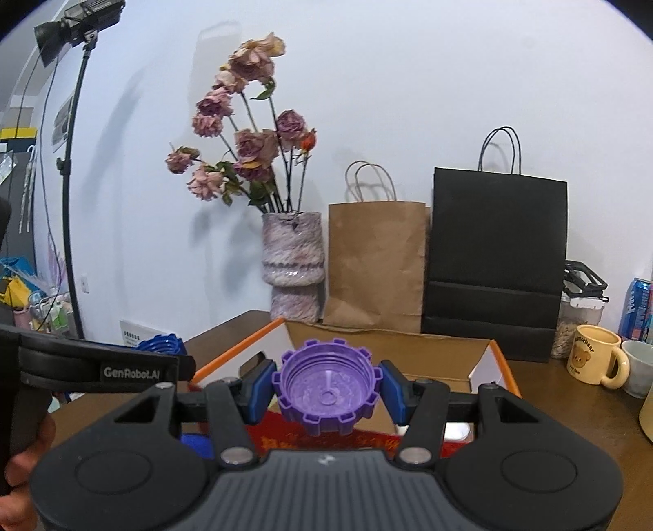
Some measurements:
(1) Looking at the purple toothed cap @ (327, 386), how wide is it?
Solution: 4.5 centimeters
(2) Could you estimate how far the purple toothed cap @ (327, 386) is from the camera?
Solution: 14.0 centimeters
